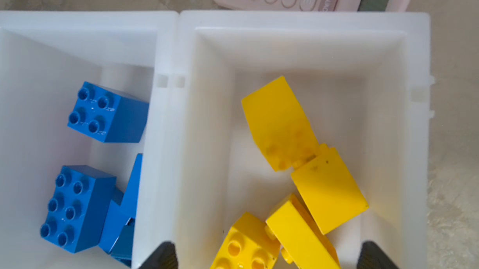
**Question:** Would the blue lego at (109, 116) be close enough for the gripper fingertips to reach if they can move at most 3 in in a straight line?
**Answer:** nope

**Question:** Going by the image alone, is the blue lego at (109, 116) on the right or the left of the yellow lego at (247, 254)?
**Answer:** left

**Question:** Quick one: in the image, is the yellow brick at (284, 136) right of the blue lego at (109, 116) or left of it?
**Answer:** right

**Question:** Relative to the photo, should the yellow lego at (247, 254) be pushed down or up so it arrives at the blue lego at (109, 116)?
**Answer:** up

**Question:** To land on the yellow brick at (284, 136), should the yellow lego at (247, 254) move up or down on screen?
**Answer:** up

